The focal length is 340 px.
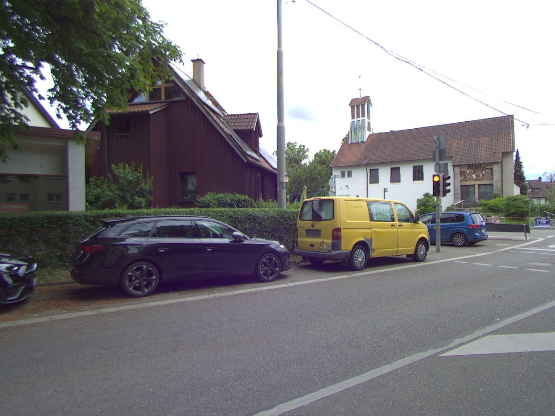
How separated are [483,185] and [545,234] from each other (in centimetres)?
2754

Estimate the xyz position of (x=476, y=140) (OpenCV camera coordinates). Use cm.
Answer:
(2706, -875, 4561)

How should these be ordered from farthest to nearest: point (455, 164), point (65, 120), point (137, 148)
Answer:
1. point (455, 164)
2. point (137, 148)
3. point (65, 120)

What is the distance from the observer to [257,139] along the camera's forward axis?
2026 centimetres

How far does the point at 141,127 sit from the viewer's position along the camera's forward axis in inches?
616

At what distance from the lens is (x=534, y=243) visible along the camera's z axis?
15.2 meters

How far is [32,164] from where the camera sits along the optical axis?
12.1 m

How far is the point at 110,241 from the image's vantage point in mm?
5980

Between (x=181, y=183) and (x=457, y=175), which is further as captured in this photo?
(x=457, y=175)

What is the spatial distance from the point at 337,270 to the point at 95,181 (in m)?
14.4

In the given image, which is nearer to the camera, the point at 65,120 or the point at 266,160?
the point at 65,120

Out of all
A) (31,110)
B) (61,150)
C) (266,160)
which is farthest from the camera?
(31,110)

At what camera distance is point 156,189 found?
16084 mm

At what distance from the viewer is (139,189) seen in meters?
14.3

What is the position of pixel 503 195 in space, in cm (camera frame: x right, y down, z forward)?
(2369, -123, 3508)

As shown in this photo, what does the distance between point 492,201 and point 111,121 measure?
3777 centimetres

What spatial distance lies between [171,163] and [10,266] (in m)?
11.9

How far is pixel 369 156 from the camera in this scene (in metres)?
52.8

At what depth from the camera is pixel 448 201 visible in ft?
153

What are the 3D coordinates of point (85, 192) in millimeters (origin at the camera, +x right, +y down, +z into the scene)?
(-7995, -614, 14456)

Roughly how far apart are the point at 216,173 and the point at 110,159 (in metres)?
4.86

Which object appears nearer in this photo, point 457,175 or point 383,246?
point 383,246

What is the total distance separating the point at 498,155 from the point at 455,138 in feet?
24.4
